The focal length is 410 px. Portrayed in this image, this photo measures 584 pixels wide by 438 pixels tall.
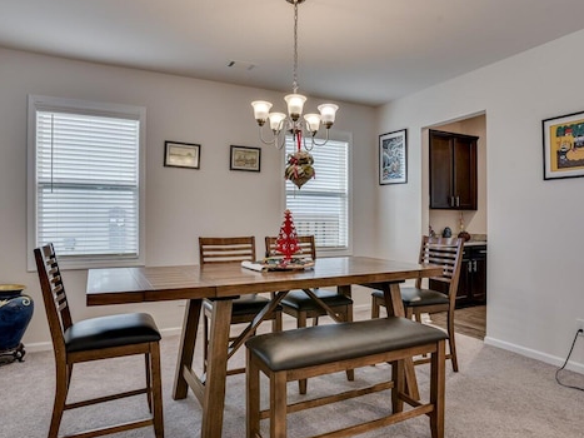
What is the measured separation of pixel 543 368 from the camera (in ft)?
9.92

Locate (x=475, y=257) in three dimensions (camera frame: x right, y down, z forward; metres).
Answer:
(2.35, 0.49, 5.13)

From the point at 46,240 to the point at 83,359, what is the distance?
211 cm

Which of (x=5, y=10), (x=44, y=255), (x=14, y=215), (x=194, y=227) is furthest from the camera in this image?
(x=194, y=227)

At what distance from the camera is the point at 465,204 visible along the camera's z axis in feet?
17.6

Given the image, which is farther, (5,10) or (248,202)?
(248,202)

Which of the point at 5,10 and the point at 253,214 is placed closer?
the point at 5,10

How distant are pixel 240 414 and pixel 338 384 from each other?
732 mm

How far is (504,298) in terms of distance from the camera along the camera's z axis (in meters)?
3.51

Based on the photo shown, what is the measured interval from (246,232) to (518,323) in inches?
106

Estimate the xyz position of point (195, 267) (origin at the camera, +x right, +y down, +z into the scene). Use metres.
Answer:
(-0.60, 0.30, 2.56)

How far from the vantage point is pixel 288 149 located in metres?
4.60

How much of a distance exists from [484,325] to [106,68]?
4533 millimetres

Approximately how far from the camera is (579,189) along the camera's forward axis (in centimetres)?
296

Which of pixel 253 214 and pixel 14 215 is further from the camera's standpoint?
pixel 253 214

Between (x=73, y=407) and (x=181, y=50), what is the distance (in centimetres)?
274

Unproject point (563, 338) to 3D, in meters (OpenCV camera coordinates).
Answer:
(2.07, 0.91, 3.05)

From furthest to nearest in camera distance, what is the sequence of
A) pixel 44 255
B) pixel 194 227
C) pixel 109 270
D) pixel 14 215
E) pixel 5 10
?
pixel 194 227
pixel 14 215
pixel 5 10
pixel 109 270
pixel 44 255

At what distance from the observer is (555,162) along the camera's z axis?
3.11 meters

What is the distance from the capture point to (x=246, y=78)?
13.4ft

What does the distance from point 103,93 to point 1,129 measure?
86cm

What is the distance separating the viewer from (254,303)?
111 inches

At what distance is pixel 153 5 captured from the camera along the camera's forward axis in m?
2.72
